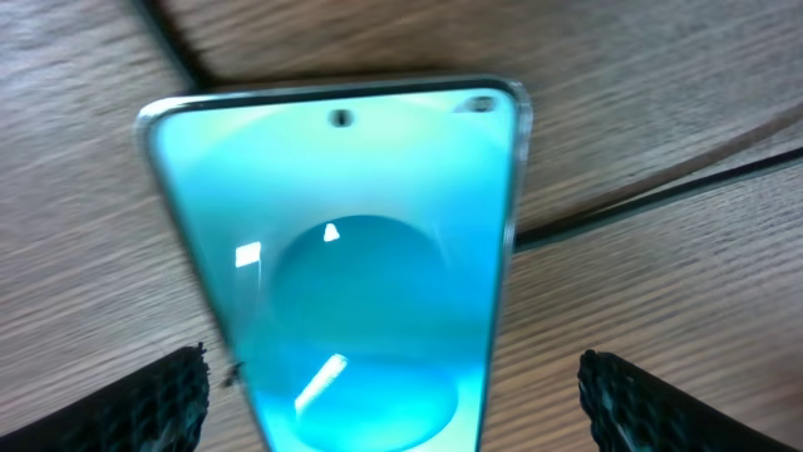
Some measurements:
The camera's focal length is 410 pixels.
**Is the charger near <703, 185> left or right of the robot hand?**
right

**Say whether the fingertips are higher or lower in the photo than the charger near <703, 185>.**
lower

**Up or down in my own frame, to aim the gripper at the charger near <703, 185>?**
up

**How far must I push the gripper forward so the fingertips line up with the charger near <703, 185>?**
around 3.9 cm

